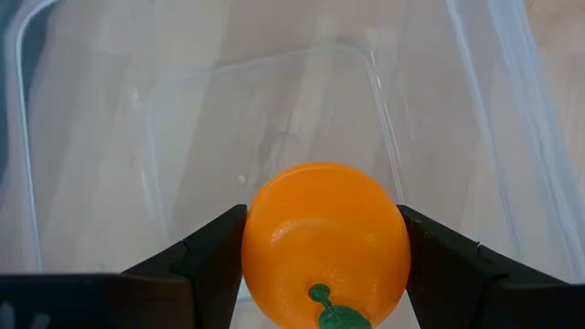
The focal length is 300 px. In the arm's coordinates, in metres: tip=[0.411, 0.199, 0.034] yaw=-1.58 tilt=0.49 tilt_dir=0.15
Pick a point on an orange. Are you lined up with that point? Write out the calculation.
Orange: pixel (324, 241)
Where the gripper would land: (322, 219)
Gap right in the image: about 0.000 m
Gap up in the image: about -0.004 m
Image right, in the arm's axes = (cos(yaw), sin(yaw)) = (cos(-1.58), sin(-1.58)) = (-0.009, -1.000)
Image up, in the arm's axes = (-sin(yaw), cos(yaw)) = (1.000, -0.009)
Move = gap right * image right + gap up * image up = 0.000 * (-0.009, -1.000) + (-0.004) * (1.000, -0.009) = (-0.004, 0.000) m
Target = tip + move = (0.411, 0.199) + (-0.004, 0.000) = (0.407, 0.199) m
Length of the move = sqrt((-0.004)^2 + 0.000^2) = 0.004 m
Lined up (within 0.02 m)? 0.004 < 0.02, so yes
